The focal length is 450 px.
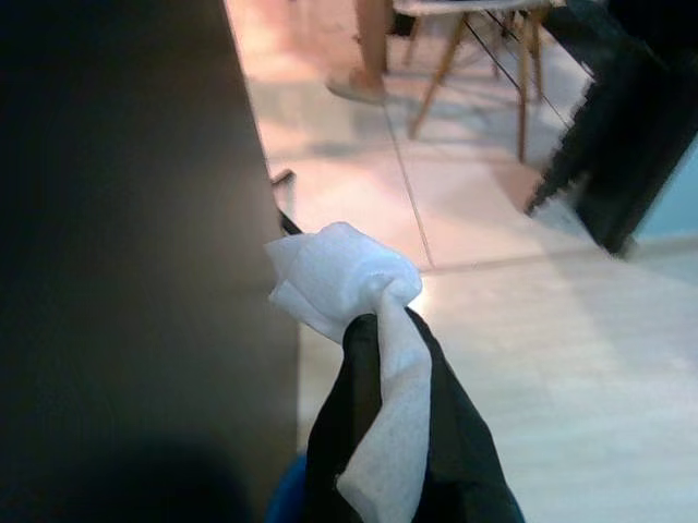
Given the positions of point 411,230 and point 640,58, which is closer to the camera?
point 640,58

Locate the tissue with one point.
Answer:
(350, 287)

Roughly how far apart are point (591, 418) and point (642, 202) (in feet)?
1.452

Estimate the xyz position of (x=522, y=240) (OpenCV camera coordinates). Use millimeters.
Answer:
(389, -43, 1017)

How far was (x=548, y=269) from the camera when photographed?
0.965 metres

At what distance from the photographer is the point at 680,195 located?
858 mm

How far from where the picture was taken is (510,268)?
0.969 meters

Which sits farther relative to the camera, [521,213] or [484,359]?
[521,213]

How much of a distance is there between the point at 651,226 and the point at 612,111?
25.1cm

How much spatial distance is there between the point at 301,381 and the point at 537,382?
1.433 ft

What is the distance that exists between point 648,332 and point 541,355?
0.228 metres

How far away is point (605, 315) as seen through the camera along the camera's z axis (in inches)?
35.25

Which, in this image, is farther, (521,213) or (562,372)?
(521,213)

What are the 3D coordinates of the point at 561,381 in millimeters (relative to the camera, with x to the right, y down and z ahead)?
(386, 229, 821)

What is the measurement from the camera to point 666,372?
831mm

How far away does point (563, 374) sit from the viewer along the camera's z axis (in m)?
0.829

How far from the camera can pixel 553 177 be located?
975 mm

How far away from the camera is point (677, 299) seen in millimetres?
913
